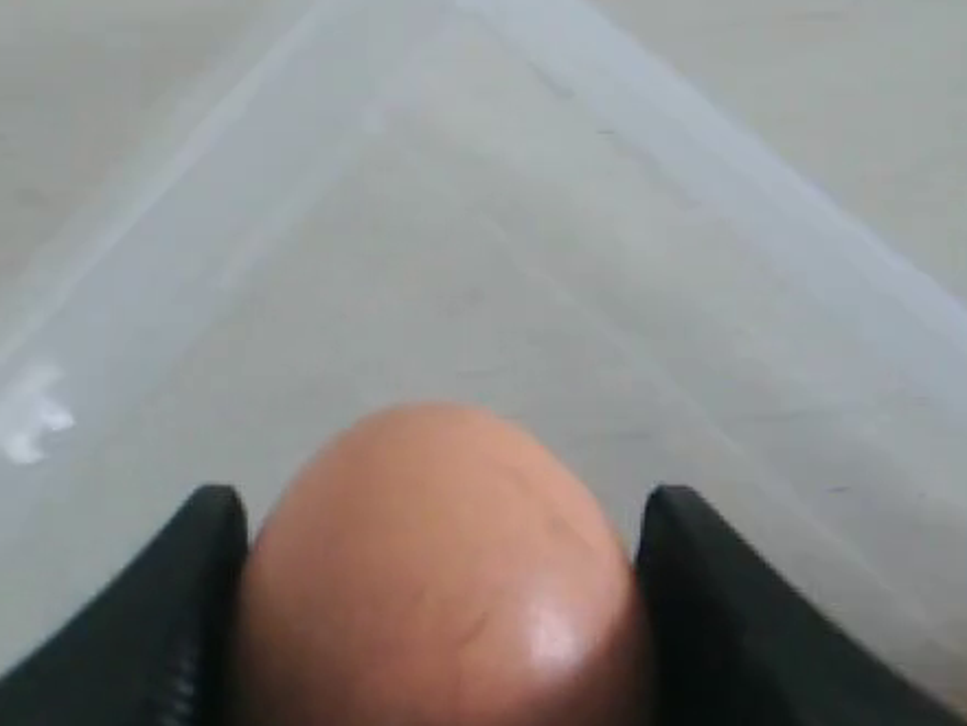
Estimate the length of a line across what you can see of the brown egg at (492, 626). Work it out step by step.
Physical span ~ 3.8 cm
Endpoints: (235, 626), (645, 626)
Apparent span = 645 - 235 = 410 px
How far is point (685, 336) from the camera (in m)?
0.27
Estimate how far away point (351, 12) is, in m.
0.30
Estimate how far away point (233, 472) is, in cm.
28.3
